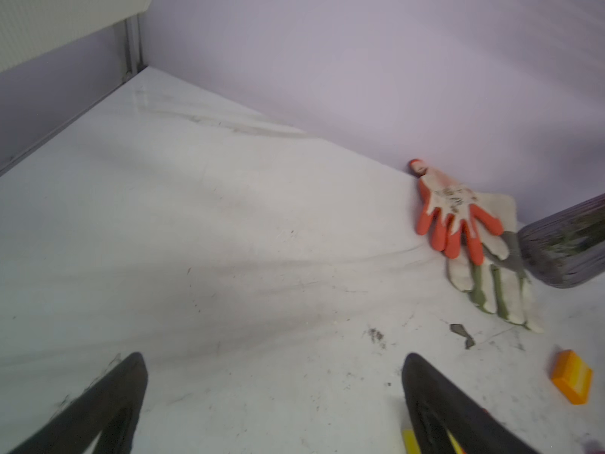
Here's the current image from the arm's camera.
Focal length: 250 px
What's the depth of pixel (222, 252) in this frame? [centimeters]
26.7 centimeters.

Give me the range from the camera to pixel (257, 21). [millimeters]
377 millimeters.

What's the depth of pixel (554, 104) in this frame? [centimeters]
42.3 centimeters.

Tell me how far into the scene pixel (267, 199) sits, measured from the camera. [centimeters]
33.5 centimeters.

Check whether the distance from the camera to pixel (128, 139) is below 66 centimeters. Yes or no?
Yes.

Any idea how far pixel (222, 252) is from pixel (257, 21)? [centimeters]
33.4 centimeters.

